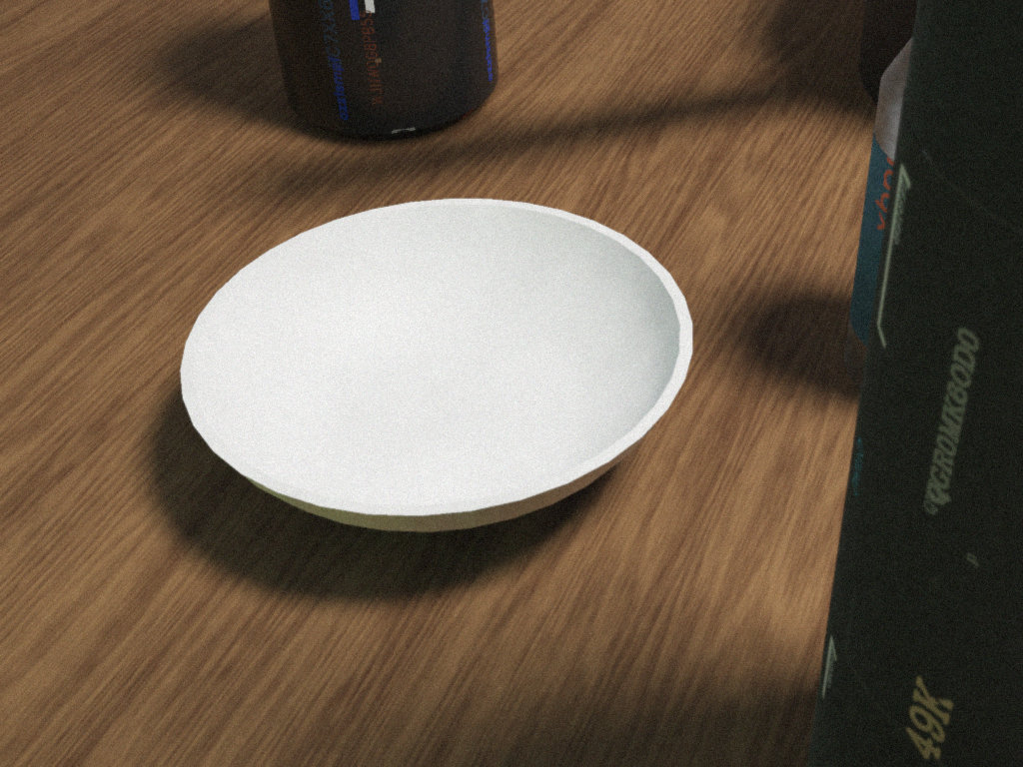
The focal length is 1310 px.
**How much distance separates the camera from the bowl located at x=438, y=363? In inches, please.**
14.2 inches

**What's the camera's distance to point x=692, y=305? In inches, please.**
15.0 inches

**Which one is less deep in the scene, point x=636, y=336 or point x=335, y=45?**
point x=636, y=336

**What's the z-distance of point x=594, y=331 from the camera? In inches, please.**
14.0 inches

